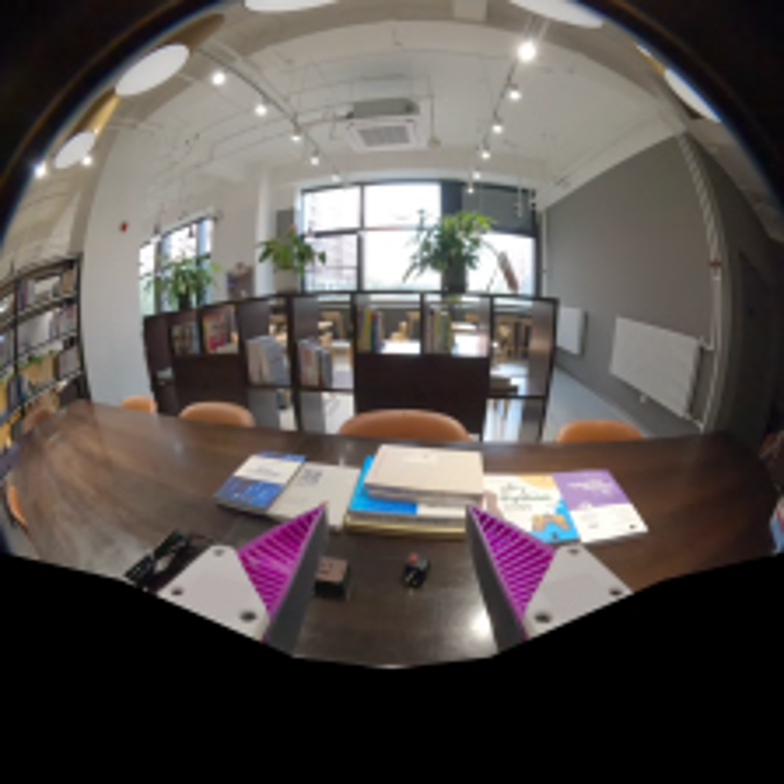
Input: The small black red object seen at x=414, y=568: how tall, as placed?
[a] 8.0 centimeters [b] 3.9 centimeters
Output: b
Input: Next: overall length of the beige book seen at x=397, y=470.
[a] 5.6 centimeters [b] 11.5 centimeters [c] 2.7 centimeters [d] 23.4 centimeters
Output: d
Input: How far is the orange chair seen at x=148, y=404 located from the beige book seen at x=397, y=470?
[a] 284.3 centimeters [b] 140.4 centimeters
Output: b
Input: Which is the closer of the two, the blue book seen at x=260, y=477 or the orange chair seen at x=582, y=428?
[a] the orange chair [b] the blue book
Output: b
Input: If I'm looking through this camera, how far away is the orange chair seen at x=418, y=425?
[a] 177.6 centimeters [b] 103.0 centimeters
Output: b
